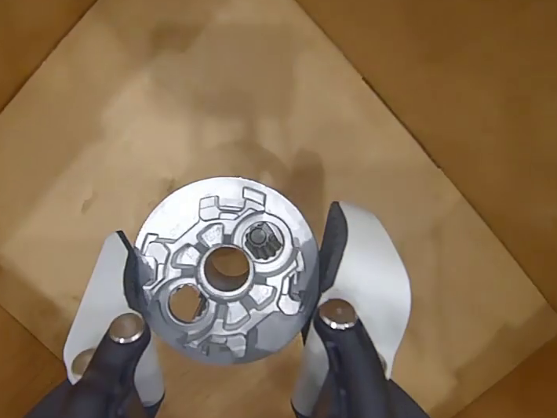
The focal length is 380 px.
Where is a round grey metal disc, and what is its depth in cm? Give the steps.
Pixel: (242, 320)
Edge pixels: (218, 177), (240, 362)
Size in pixels = √((240 - 218)² + (362 - 177)²) = 186 px
True size ≈ 5.7 cm
Distance = focal length · true size / size in pixels = 380 · 5.7 / 186 = 11.6 cm
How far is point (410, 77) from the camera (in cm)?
14.0
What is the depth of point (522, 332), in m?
0.192
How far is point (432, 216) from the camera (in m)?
0.184
